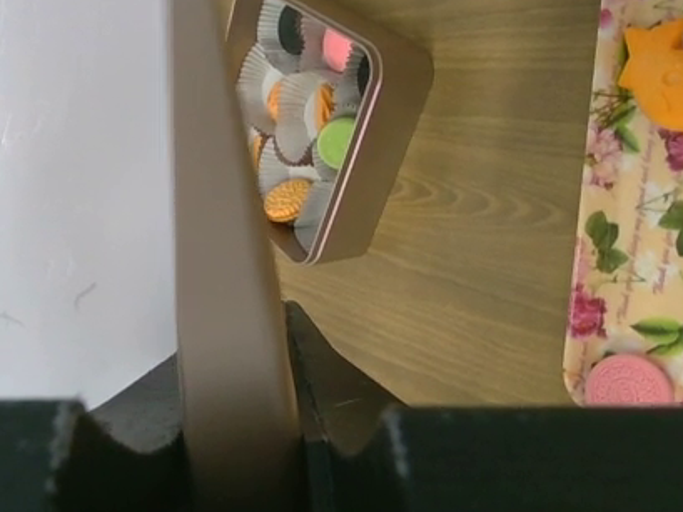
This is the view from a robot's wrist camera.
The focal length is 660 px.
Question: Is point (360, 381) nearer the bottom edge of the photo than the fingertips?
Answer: yes

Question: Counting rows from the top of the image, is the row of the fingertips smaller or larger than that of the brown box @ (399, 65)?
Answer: larger

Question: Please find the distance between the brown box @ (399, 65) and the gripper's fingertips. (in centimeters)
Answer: 32.9 cm

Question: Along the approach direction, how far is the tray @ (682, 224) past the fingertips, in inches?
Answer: 5.0 in

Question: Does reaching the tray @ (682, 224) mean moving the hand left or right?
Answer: right

